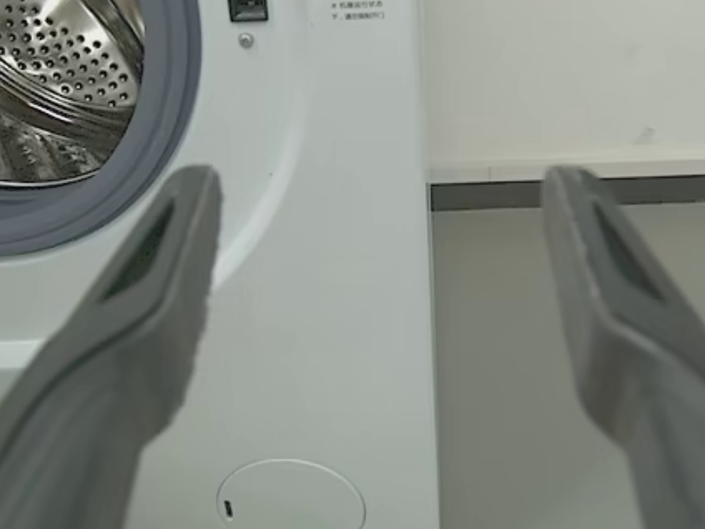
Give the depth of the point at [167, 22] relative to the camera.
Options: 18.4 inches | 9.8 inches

18.4 inches

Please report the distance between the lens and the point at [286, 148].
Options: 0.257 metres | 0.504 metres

0.504 metres

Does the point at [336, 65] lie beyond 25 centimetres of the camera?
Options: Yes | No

Yes

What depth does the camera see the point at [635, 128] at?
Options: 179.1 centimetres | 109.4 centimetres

109.4 centimetres

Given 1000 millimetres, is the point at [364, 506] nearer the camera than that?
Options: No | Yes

Yes

